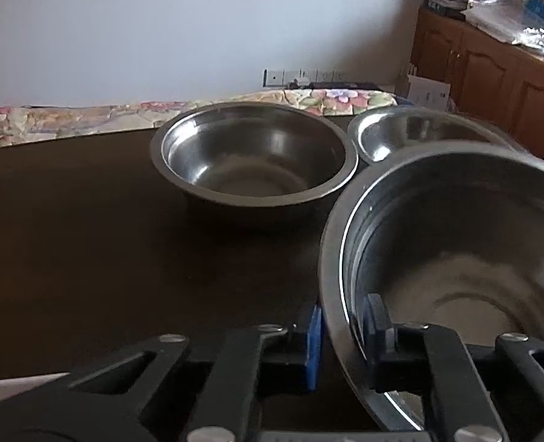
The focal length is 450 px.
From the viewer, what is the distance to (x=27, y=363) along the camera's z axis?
18.5cm

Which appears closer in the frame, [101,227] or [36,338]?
[36,338]

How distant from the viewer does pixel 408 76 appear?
1928mm

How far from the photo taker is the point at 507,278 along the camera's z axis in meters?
0.179

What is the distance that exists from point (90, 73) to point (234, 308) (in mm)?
1905

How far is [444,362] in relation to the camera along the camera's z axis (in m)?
0.079

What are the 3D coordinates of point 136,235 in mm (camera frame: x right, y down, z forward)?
(-82, 9, 263)

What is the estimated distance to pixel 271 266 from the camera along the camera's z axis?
9.77 inches

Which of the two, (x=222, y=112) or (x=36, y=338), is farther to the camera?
(x=222, y=112)

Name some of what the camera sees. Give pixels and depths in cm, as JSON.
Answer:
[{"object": "dark wooden worktop", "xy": [40, 242], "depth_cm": 25.1}, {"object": "floral bedspread", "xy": [101, 115], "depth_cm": 118.6}]

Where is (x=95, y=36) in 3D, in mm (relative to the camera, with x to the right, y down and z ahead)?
(-792, -769, 1721)

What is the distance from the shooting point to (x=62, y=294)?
0.728 ft

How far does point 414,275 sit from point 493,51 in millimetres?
1665

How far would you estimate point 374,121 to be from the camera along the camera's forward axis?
0.322 meters

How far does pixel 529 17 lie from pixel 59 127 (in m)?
1.748

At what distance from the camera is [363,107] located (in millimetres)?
1273

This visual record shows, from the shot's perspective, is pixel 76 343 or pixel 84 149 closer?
pixel 76 343

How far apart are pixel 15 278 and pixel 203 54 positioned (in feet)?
6.015
